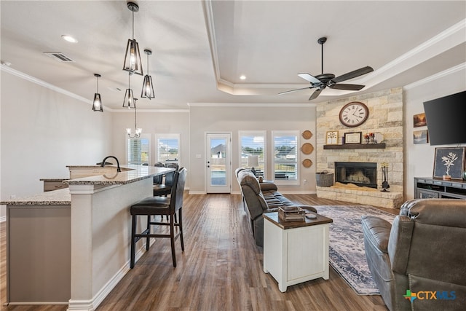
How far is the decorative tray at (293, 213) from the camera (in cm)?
192.1
